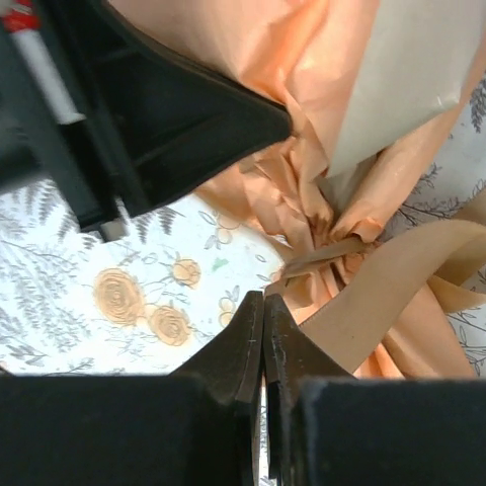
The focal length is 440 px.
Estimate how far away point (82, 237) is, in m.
0.28
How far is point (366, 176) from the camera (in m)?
0.18
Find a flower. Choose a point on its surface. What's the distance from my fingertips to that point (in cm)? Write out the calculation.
Where the fingertips would meet: at (265, 302), depth ~ 14.9 cm
Flower: at (118, 298), depth ~ 28.7 cm
Forward = object depth - fingertip depth = 28.7 - 14.9 = 13.8 cm
Right of the fingertips ~ -9.6 cm
Down from the fingertips ~ 1.5 cm
Distance = sqrt(forward**2 + right**2 + down**2) = sqrt(13.8**2 + (-9.6)**2 + 1.5**2) = 16.9 cm
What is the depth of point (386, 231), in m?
0.22
